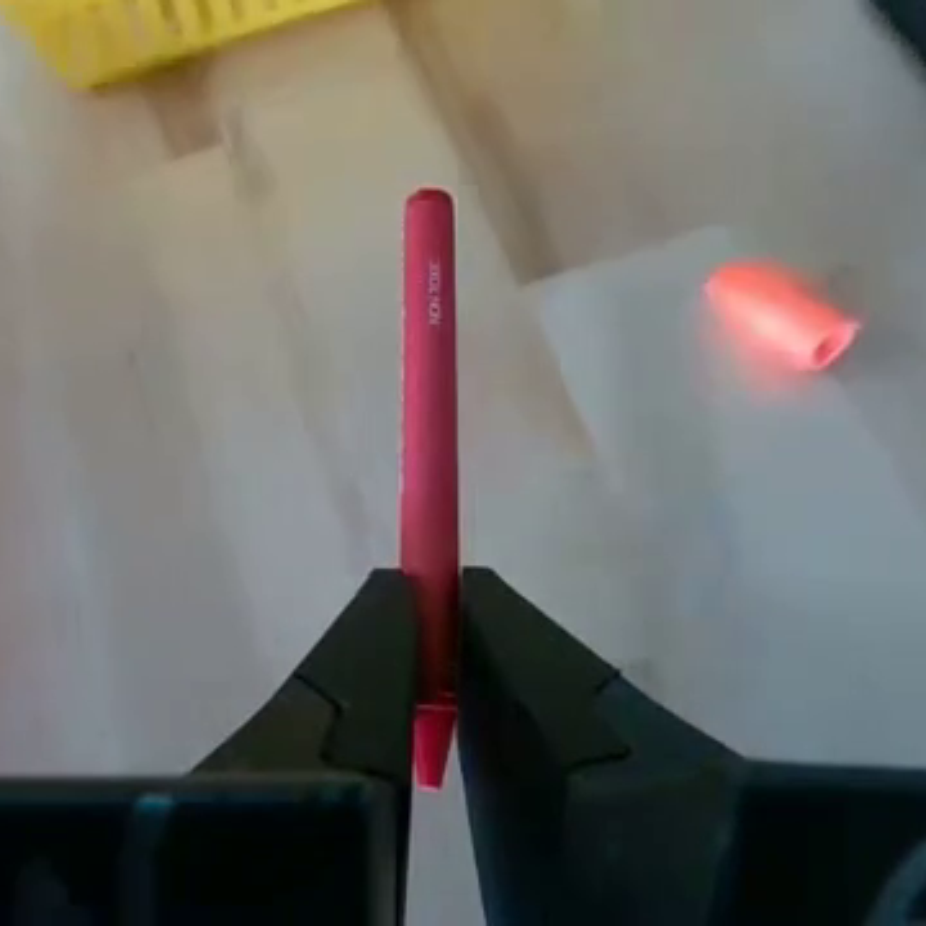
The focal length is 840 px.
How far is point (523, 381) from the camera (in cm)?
14.7
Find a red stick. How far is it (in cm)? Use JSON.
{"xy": [433, 273], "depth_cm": 11.2}
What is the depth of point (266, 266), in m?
0.163
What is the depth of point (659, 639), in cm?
12.8
